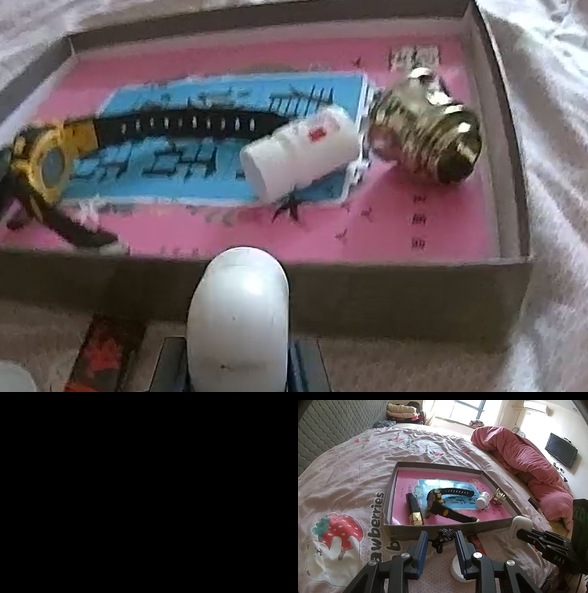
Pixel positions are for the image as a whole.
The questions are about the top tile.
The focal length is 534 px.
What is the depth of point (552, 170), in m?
0.204
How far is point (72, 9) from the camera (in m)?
0.508
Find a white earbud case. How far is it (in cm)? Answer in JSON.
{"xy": [240, 368], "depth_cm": 9.7}
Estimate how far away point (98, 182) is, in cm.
27.2
